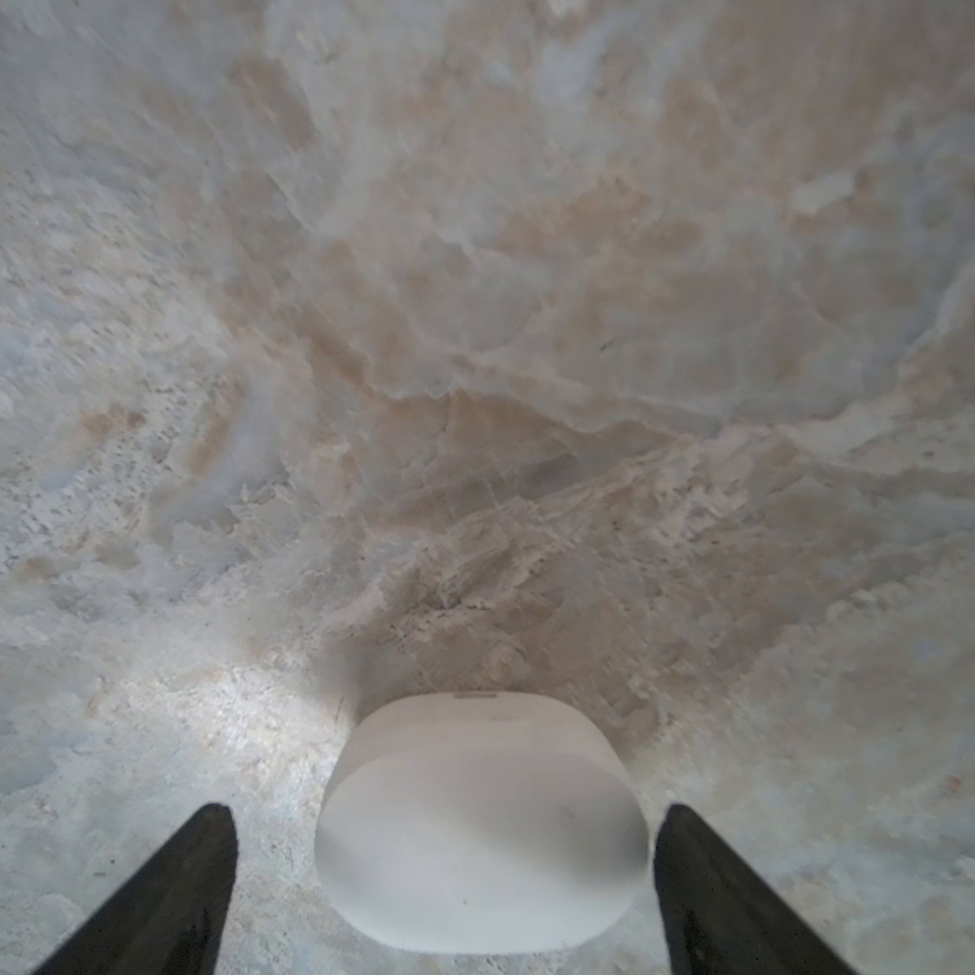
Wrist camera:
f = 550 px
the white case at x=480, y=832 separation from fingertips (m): 0.007
